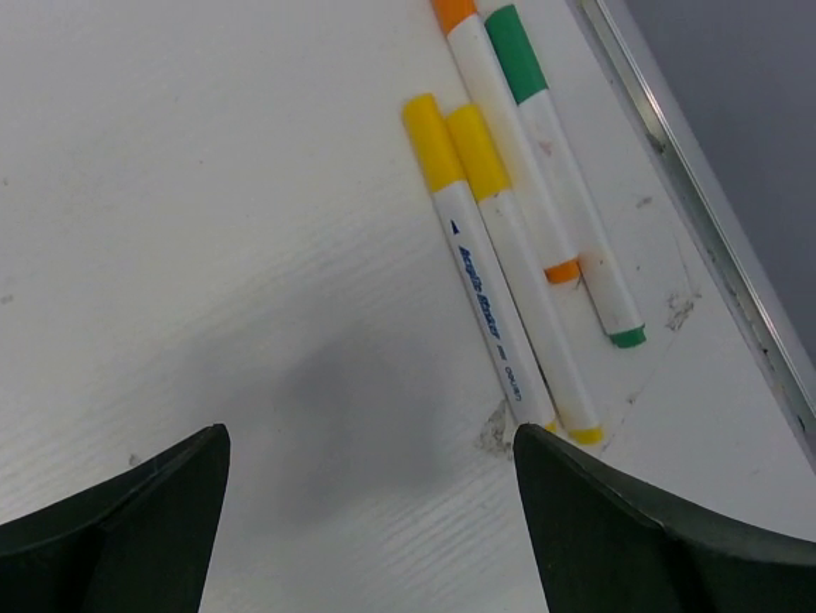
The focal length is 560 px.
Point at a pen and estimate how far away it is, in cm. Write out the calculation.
Position in the image: (441, 165)
Edge pixels: (459, 272), (496, 258)
Apparent size = √((496 − 459)² + (272 − 258)²) = 40 px
Real size ≈ 1.4 cm
Distance from the camera = focal length × real size ÷ apparent size = 560 × 1.4 ÷ 40 = 19.6 cm
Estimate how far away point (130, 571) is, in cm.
8.8
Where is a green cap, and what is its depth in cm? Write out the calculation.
Position in the image: (507, 31)
Edge pixels: (500, 60), (531, 47)
Apparent size = √((531 − 500)² + (60 − 47)²) = 34 px
Real size ≈ 1.1 cm
Distance from the camera = focal length × real size ÷ apparent size = 560 × 1.1 ÷ 34 = 18.1 cm
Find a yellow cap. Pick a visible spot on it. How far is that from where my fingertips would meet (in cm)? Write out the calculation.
Where the fingertips would meet: at (370, 414), depth ≈ 14.9 cm
Yellow cap: at (487, 177), depth ≈ 18.5 cm
Forward = object depth − fingertip depth = 18.5 − 14.9 = 3.6 cm
Right of the fingertips ≈ 3.9 cm
Down from the fingertips ≈ -7.5 cm
Straight-line distance = √(forward² + right² + down²) = √(3.6² + 3.9² + (-7.5)²) = 9.2 cm
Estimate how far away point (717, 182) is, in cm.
21.4
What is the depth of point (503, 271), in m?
0.194
